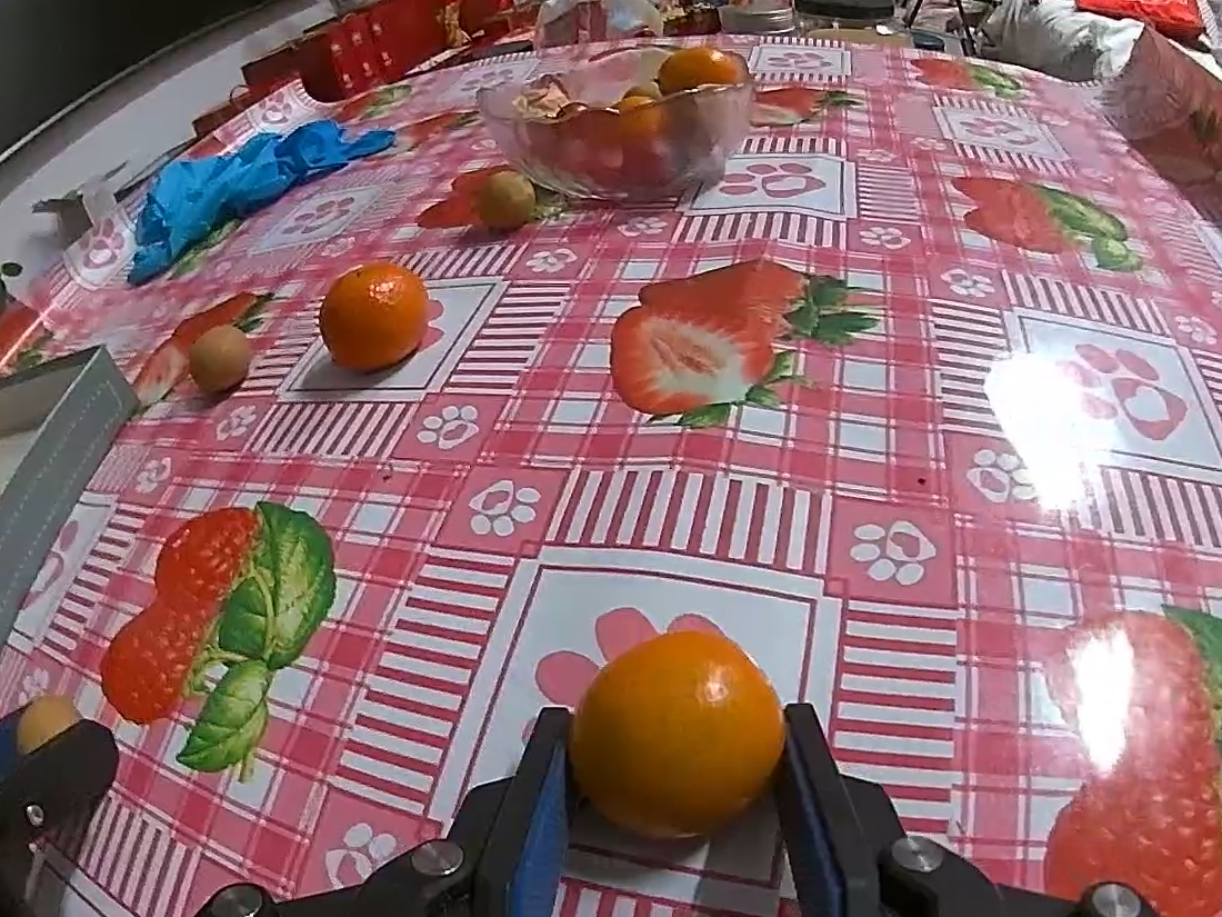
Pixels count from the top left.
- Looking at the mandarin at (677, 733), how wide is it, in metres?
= 0.035
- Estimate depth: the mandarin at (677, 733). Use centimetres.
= 9.7
